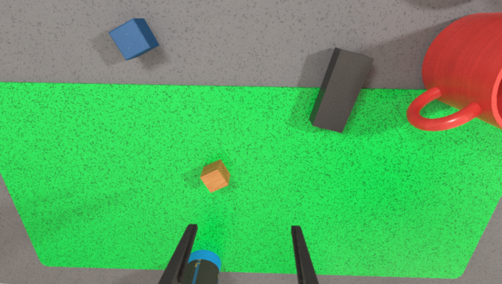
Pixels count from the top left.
Which way should I jog the tool to line it up with the mug, left or right? right
For alignment with the block seen at (340, 89), how should the TCP move across and up or down in its own frame? Use centimetres. right 7.9 centimeters, up 5.9 centimeters
how far is the hand from the block seen at (134, 38) at the finger tips
Use centimetres. 17.4 centimeters
Are the gripper fingertips closer than 20 centimeters to the cube seen at (215, 176)? Reply YES or NO. YES
Range to the block seen at (340, 89)? Use centimetres. 23.7 centimeters
How far must the fingertips go to be at the point at (333, 132)? Use centimetres. 15.4 centimeters
